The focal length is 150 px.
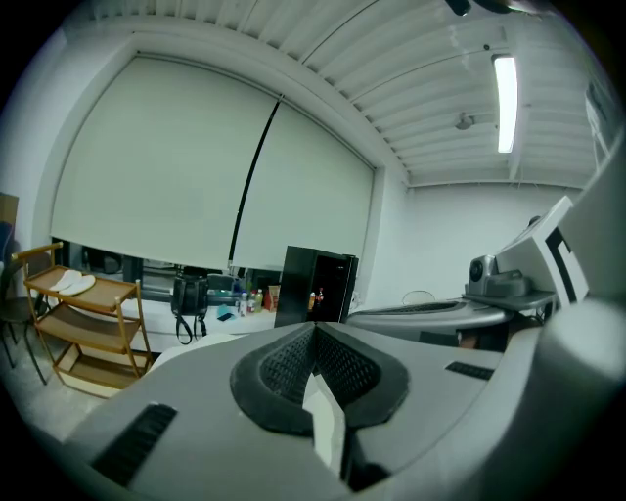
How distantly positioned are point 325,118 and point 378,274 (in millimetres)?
2152

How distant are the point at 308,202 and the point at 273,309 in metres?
1.085

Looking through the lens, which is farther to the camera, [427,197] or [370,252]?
[427,197]

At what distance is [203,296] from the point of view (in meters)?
0.874

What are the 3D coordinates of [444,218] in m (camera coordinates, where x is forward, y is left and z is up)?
(2.105, -2.309, 0.553)

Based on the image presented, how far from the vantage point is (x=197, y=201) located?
858mm

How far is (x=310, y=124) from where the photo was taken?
4.397ft

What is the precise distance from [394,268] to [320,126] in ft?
8.003

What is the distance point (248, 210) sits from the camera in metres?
1.105

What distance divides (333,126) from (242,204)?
1.422 meters

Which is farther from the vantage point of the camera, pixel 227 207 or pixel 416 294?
pixel 416 294

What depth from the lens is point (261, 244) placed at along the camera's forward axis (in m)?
1.199

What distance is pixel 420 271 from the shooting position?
2310mm

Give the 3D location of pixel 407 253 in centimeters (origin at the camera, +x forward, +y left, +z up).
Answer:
(250.0, -173.1, -7.9)

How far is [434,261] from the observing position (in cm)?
216.0

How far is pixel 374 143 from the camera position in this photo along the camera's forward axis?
1.686 m

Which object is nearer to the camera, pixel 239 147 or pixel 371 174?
pixel 239 147

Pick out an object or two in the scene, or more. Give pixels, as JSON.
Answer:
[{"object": "ceiling light strip", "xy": [504, 103]}]
